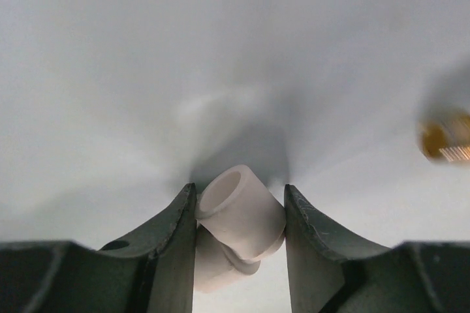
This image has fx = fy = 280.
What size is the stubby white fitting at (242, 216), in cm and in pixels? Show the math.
Real span ~ 4.5 cm
Edge pixels: (212, 182), (274, 251)
Apparent span = sqrt((274 - 212)**2 + (251 - 182)**2) = 93 px
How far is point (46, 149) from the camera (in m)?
0.131
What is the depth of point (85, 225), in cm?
16.2
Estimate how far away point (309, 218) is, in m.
0.098
